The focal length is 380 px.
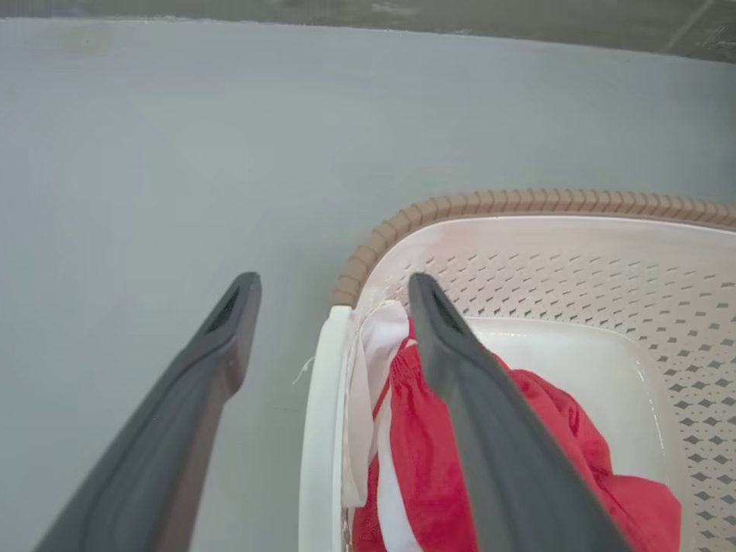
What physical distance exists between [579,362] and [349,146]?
254 millimetres

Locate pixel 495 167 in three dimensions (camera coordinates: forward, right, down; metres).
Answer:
(0.359, 0.117, -0.101)

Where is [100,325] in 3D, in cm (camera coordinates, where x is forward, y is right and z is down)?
(25.0, -19.3, 3.6)

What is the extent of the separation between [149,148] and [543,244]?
0.312m

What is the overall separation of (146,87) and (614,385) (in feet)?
1.528

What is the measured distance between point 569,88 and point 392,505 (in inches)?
17.26

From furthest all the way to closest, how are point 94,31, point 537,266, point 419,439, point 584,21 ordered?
point 584,21
point 94,31
point 537,266
point 419,439

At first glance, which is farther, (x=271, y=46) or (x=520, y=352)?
(x=271, y=46)

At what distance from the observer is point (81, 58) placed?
319 millimetres

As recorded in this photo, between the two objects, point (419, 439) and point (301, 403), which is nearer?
point (419, 439)

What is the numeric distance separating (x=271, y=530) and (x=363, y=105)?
0.352m

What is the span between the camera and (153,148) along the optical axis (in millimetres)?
303

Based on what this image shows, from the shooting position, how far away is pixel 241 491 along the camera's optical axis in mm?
235

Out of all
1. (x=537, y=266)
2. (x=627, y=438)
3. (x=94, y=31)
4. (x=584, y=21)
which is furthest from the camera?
(x=584, y=21)

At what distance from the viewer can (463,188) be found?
0.345m

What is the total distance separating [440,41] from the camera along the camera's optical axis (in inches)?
15.86

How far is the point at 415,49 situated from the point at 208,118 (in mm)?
227

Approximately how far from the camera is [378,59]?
0.380 metres

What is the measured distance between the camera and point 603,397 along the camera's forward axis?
0.291m

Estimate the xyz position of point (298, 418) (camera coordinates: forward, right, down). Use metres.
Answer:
(0.255, -0.047, 0.097)

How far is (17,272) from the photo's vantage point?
249 millimetres

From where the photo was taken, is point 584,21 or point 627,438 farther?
point 584,21

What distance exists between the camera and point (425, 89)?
377 millimetres
